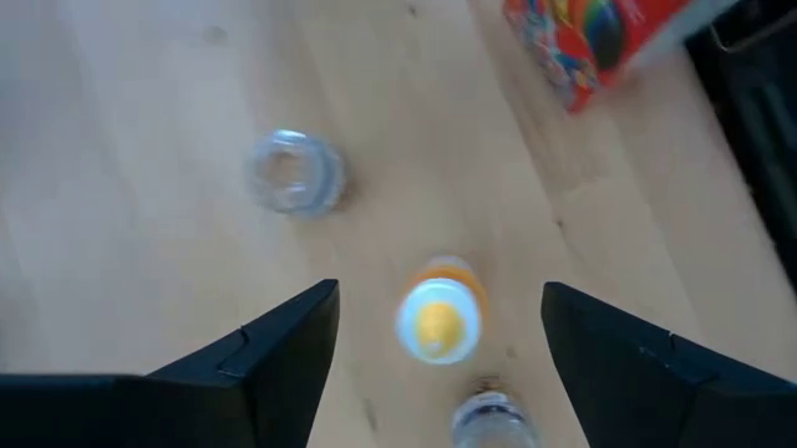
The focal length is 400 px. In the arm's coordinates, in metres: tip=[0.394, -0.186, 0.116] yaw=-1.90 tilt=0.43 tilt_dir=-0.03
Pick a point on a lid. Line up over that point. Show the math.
Lid: pixel (438, 319)
Spot straight below the gripper: (443, 290)
Offset right in the picture ≈ 0.000 m
Offset up in the picture ≈ -0.009 m
Picture right, in the arm's axes = (cos(yaw), sin(yaw)) = (cos(-1.90), sin(-1.90)) = (-0.323, -0.946)
Picture up, in the arm's axes = (-sin(yaw), cos(yaw)) = (0.946, -0.323)
Move = offset right * picture right + offset up * picture up = 0.000 * (-0.323, -0.946) + (-0.009) * (0.946, -0.323) = (-0.009, 0.003) m
Target = tip + move = (0.394, -0.186) + (-0.009, 0.003) = (0.385, -0.183) m
Length of the move = sqrt((-0.009)^2 + 0.003^2) = 0.009 m
Already lined up (within 0.02 m)? 0.009 < 0.02, so yes
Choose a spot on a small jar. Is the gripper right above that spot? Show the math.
Small jar: pixel (294, 167)
Spot straight below the gripper: (443, 290)
Offset right in the picture ≈ -0.067 m
Offset up in the picture ≈ 0.051 m
Picture right, in the arm's axes = (cos(yaw), sin(yaw)) = (cos(-1.90), sin(-1.90)) = (-0.323, -0.946)
Picture up, in the arm's axes = (-sin(yaw), cos(yaw)) = (0.946, -0.323)
Move = offset right * picture right + offset up * picture up = -0.067 * (-0.323, -0.946) + 0.051 * (0.946, -0.323) = (0.070, 0.047) m
Target = tip + move = (0.394, -0.186) + (0.070, 0.047) = (0.464, -0.139) m
Length of the move = sqrt(0.070^2 + 0.047^2) = 0.084 m
Lined up (within 0.02 m)? 0.084 >= 0.02, so no
